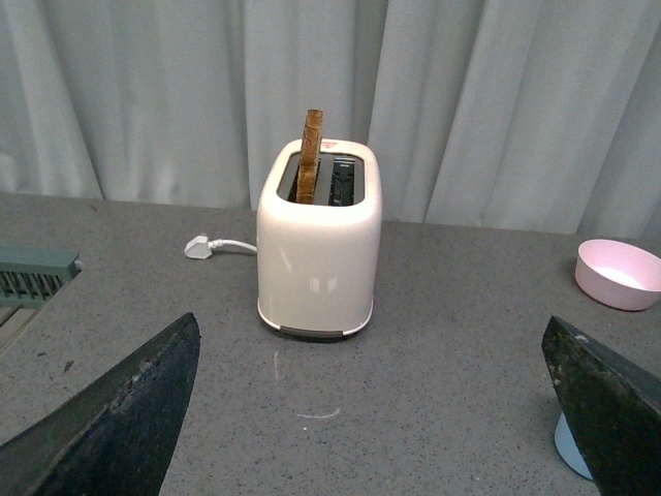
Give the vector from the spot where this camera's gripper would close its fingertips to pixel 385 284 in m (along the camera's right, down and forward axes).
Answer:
(0.066, 0.023, 0.462)

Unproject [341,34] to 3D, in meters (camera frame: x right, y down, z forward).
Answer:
(0.016, -0.299, 0.559)

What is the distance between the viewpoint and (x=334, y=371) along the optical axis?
1.423 feet

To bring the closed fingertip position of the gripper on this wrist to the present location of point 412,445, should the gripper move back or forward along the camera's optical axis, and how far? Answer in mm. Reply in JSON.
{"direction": "forward", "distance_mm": 267}

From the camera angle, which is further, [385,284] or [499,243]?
[499,243]

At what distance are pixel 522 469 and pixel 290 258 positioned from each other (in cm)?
27.9

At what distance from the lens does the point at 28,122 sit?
668mm

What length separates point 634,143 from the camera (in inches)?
24.67

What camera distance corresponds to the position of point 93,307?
1.642ft

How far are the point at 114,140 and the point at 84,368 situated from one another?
425 millimetres

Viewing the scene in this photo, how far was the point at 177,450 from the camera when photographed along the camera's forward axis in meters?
0.354

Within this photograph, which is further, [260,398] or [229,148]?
[229,148]

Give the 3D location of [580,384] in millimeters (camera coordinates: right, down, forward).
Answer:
(52, 27, 85)

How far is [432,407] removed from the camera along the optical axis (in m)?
0.403

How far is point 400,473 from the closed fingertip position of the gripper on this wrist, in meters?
0.301

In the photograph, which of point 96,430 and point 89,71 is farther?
point 89,71

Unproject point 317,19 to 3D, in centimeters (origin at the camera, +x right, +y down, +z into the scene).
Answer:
(-1.6, -31.5, 54.8)

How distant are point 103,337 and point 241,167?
1.162 feet

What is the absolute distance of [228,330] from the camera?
0.477 meters

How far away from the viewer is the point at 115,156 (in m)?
0.707

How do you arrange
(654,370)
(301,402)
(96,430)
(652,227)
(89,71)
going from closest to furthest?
(96,430), (301,402), (654,370), (89,71), (652,227)

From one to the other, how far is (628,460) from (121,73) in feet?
2.420

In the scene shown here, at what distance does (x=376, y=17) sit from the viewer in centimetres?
56.3

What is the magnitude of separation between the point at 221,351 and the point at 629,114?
669mm

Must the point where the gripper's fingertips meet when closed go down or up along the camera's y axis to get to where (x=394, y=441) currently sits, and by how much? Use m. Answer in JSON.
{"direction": "down", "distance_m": 0.151}

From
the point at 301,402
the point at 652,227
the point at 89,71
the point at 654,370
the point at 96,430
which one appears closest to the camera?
the point at 96,430

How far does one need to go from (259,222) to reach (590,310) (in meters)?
0.447
